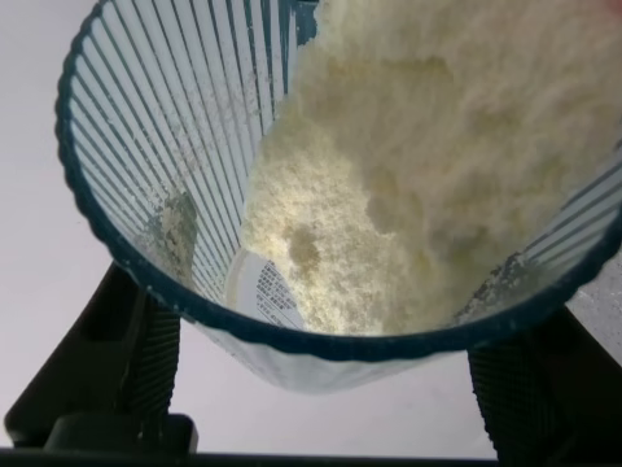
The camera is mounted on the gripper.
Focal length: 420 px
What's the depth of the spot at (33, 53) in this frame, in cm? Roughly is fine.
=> 30 cm
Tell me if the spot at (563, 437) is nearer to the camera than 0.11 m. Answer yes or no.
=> yes
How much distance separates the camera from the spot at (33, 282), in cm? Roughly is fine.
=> 39 cm
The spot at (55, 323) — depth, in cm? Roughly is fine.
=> 41 cm
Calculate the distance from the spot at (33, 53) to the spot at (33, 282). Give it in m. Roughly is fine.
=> 0.21 m
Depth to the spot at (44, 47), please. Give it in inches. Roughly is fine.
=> 12 in
